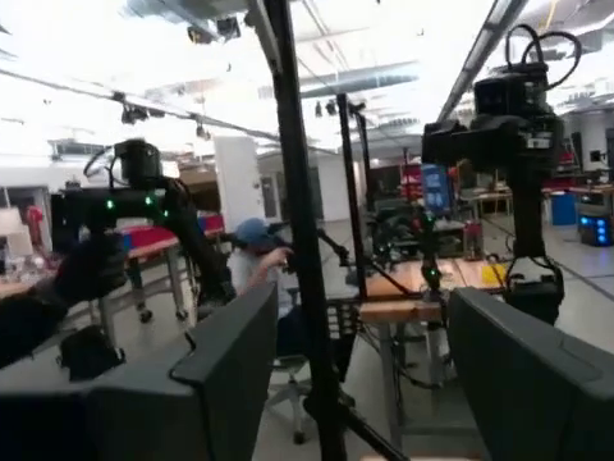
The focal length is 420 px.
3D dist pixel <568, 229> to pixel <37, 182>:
7.8 metres.
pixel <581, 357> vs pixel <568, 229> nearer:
Pixel <581, 357>.
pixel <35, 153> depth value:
5.0 metres.
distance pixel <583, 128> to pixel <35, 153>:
7.1 metres.
